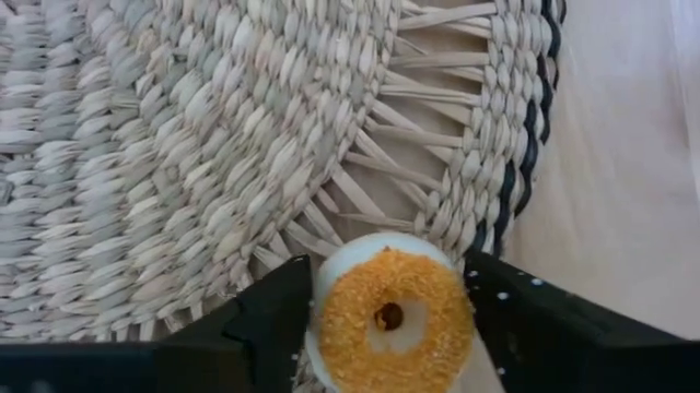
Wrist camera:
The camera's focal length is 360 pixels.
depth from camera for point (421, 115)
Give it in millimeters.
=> 122
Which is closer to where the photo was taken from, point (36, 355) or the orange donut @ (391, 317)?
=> point (36, 355)
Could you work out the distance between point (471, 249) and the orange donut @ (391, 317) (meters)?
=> 0.037
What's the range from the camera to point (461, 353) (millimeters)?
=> 93
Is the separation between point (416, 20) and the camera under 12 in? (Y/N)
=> Y
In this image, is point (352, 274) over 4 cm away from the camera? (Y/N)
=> Y
